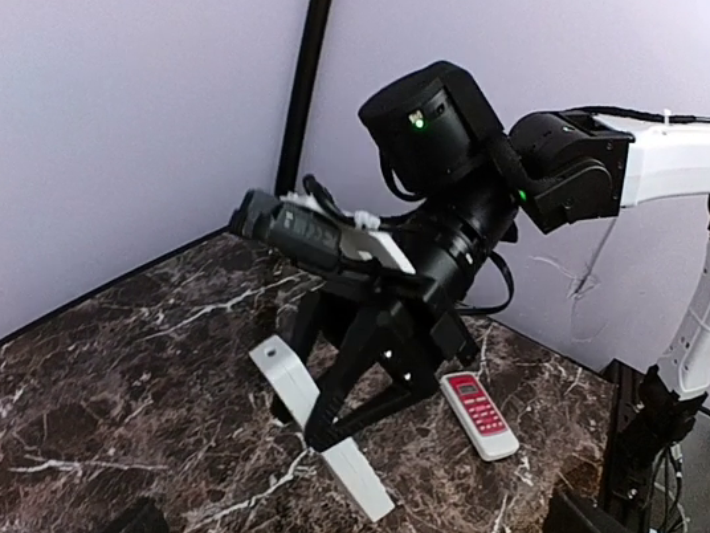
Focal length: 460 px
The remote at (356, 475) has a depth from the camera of 0.26 m.
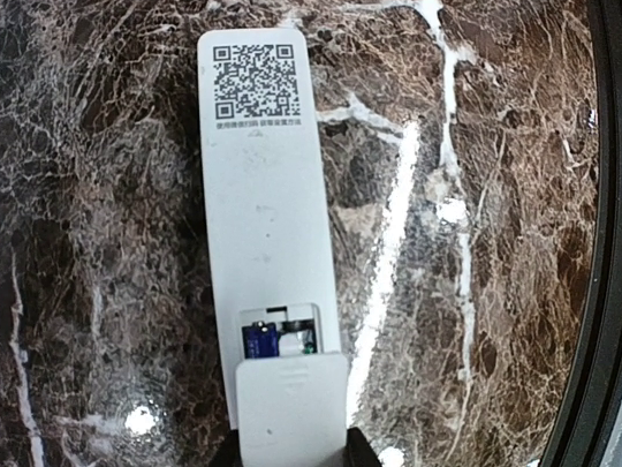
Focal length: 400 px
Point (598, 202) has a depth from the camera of 0.17 m.
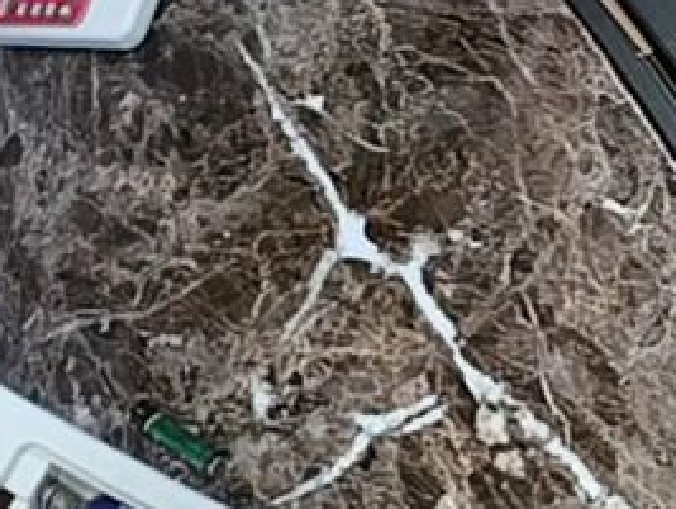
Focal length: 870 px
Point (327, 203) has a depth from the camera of 0.32 m.
